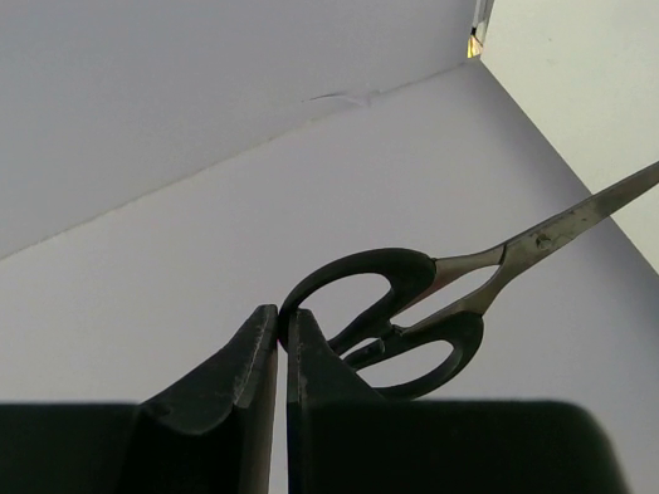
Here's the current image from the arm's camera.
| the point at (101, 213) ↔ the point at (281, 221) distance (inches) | 8 |
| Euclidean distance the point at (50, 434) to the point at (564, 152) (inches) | 20 |
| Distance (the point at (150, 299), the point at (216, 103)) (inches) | 8 |
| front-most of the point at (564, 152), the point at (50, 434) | point at (50, 434) |
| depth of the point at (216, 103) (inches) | 19 |
